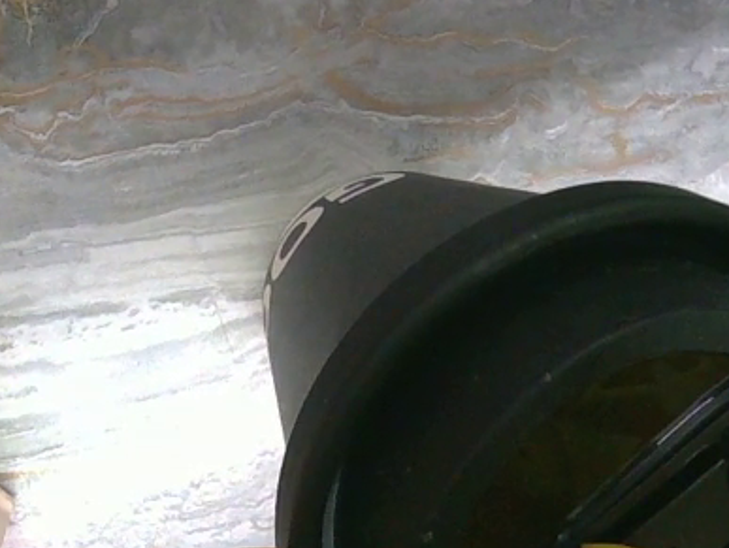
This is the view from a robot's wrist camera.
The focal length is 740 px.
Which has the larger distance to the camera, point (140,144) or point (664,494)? point (140,144)
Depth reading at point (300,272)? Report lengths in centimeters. 15.1
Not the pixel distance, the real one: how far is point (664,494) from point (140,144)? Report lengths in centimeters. 13.8
